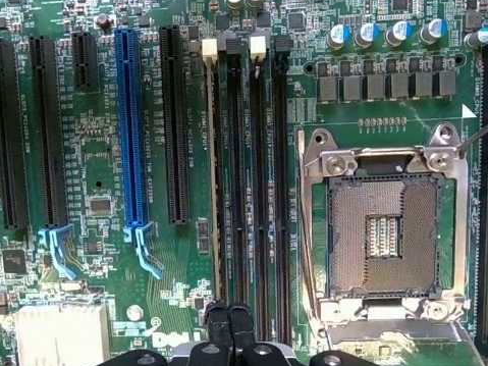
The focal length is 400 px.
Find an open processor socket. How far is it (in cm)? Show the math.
Position in the image: (383, 234)
Edges: (383, 148), (388, 322)
Size in the image = sqrt((388 - 383)^2 + (322 - 148)^2) = 174 px
Real size: about 8.2 cm
Depth = focal length * real size / size in the image = 400 * 8.2 / 174 = 18.9 cm
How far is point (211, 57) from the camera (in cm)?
17.1
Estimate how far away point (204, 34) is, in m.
0.186
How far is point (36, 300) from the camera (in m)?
0.207
